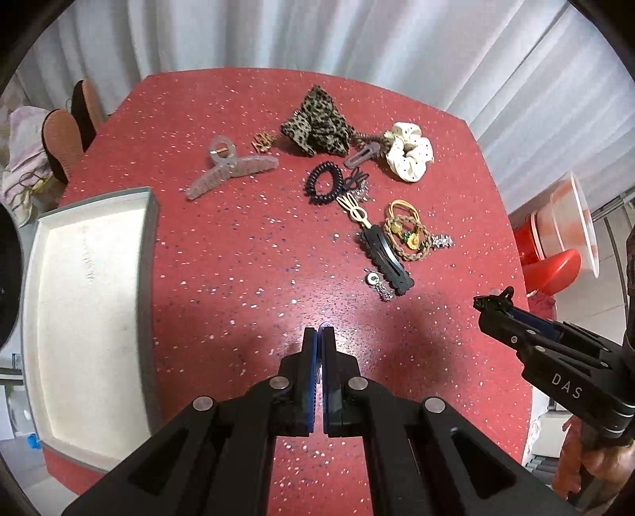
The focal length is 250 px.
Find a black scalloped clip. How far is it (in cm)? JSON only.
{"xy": [382, 257], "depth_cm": 25.8}
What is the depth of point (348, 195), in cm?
28.2
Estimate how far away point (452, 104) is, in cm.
43.9
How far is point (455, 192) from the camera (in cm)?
33.7
